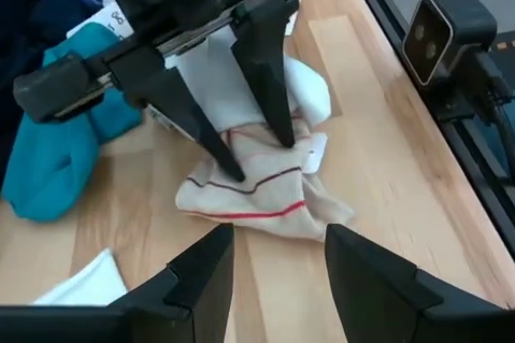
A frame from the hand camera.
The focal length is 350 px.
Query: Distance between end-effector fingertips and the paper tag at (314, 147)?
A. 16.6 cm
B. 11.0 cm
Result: B
